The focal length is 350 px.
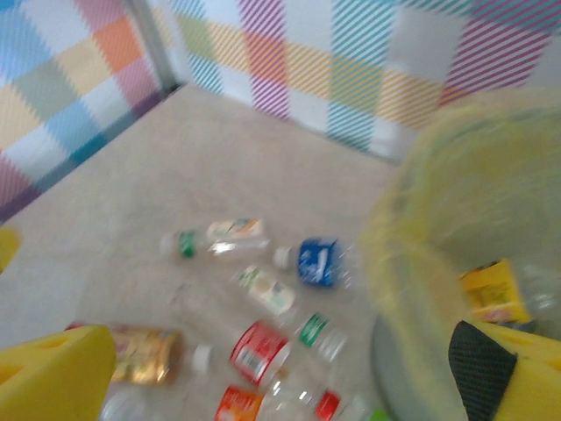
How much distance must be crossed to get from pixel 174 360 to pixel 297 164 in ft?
1.24

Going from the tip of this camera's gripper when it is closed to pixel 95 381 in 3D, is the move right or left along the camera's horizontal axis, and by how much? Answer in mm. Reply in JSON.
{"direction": "left", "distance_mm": 47}

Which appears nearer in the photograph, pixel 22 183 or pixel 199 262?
pixel 199 262

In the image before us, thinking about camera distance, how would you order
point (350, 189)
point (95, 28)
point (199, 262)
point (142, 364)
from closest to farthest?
point (142, 364), point (199, 262), point (350, 189), point (95, 28)

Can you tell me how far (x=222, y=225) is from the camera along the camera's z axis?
0.49 metres

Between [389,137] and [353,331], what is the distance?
327mm

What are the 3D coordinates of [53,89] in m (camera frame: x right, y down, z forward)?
(-0.415, -0.227, 0.636)

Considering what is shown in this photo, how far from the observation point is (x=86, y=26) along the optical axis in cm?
63.7

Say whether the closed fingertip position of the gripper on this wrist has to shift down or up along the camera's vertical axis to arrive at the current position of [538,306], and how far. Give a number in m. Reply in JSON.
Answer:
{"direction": "down", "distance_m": 0.054}

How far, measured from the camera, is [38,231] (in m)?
0.59

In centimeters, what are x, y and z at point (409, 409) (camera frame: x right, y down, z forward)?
(12.6, 18.6, 32.1)

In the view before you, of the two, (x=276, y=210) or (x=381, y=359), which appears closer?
(x=381, y=359)

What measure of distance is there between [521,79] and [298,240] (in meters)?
0.35

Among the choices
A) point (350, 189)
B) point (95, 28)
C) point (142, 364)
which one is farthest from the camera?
point (95, 28)

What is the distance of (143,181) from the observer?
0.64m

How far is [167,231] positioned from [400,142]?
0.41 metres

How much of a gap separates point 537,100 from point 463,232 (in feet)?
0.52

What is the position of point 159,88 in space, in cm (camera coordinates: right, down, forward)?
(-28.5, -30.3, 84.0)

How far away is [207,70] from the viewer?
29.15 inches

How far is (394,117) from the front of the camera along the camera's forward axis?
1.803 ft

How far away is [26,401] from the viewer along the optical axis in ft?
0.21

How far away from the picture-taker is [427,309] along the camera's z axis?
181 millimetres

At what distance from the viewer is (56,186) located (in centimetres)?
64.9

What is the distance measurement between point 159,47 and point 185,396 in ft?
2.30

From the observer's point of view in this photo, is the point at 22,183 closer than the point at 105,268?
No

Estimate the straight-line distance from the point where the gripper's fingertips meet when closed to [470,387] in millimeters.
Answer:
48

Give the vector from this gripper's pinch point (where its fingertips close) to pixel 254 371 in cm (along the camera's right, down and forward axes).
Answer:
(-2.6, 14.1, 28.7)
